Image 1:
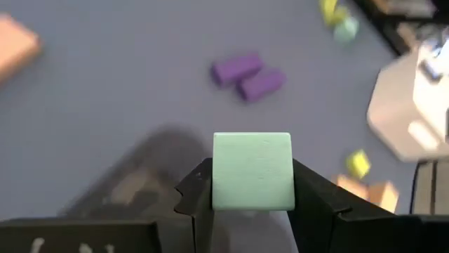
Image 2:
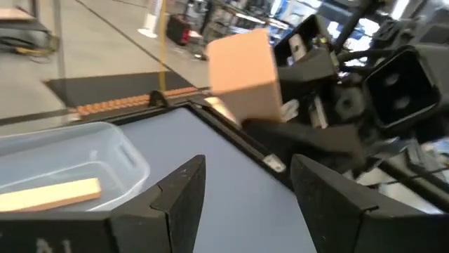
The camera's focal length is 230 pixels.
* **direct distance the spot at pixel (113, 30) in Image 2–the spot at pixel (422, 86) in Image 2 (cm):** 391.1
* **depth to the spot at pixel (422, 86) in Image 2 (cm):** 14.6
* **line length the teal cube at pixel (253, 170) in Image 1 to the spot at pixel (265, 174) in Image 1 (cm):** 0.5
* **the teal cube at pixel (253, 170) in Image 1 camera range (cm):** 8.6
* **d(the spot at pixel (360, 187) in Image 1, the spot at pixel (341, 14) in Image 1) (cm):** 32.3
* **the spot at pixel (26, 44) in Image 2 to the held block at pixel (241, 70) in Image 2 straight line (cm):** 289.0
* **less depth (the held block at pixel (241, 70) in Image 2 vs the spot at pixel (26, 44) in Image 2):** held block at pixel (241, 70) in Image 2
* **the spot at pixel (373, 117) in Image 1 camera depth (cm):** 39.9
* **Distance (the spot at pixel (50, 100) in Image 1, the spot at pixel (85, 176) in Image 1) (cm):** 7.0
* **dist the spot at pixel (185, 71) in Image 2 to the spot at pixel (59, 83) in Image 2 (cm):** 154.8
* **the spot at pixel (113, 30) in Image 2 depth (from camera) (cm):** 332.1
